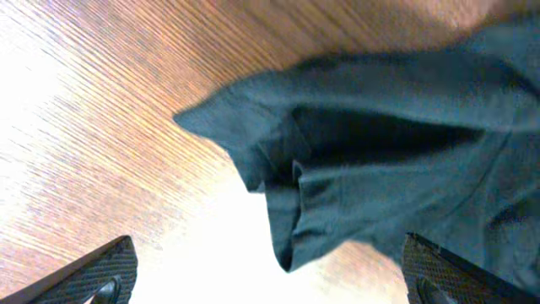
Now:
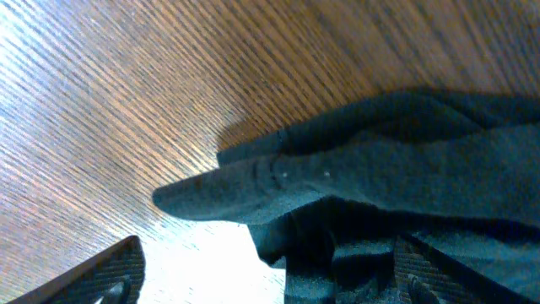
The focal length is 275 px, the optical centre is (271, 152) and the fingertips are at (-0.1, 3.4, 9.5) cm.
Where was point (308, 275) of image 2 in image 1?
[280, 191]
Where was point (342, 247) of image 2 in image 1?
[308, 173]
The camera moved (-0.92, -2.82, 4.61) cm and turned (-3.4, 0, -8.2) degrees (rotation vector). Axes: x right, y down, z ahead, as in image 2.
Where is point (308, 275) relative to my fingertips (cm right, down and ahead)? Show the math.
Same point in image 1: (280, 191)
Lens distortion: small
Corrected for the turn = (280, 191) rotated by (3.4, 0, 8.2) degrees = (275, 175)
Disparity in y = 175 - 275 = -100 px
Pixels from centre = 175 - 152 = 23 px
Depth = (focal length × move down - pixels from centre × move ahead) / disparity = (275 × (-2.82) - 23 × 4.61) / (-100) = (-775.5 - 106.03) / (-100) = -881.53 / (-100) = 8.8 cm
Right of the camera = (x - centre x) × depth / focal length = (308 - 271) × 8.8 / 275 = 1.2 cm
Down from the camera = (y - centre y) × depth / focal length = (275 - 152) × 8.8 / 275 = 3.9 cm
Offset = (right, down, depth) - fingertips = (1.2, 3.9, 8.8) - (-0.1, 3.4, 9.5) = (1.3, 0.5, -0.7) cm
Would the fingertips close on that exact spot? yes
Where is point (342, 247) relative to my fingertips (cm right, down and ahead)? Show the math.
Same point in image 1: (308, 173)
Lens distortion: small
Corrected for the turn = (308, 173) rotated by (3.4, 0, 8.2) degrees = (306, 162)
Disparity in y = 162 - 247 = -85 px
Pixels from centre = 162 - 152 = 10 px
Depth = (focal length × move down - pixels from centre × move ahead) / disparity = (275 × (-2.82) - 10 × 4.61) / (-85) = (-775.5 - 46.1) / (-85) = -821.6 / (-85) = 9.7 cm
Right of the camera = (x - centre x) × depth / focal length = (342 - 271) × 9.7 / 275 = 2.5 cm
Down from the camera = (y - centre y) × depth / focal length = (247 - 152) × 9.7 / 275 = 3.4 cm
Offset = (right, down, depth) - fingertips = (2.5, 3.4, 9.7) - (-0.1, 3.4, 9.5) = (2.6, 0.0, 0.2) cm
Would the fingertips close on that exact spot? maybe
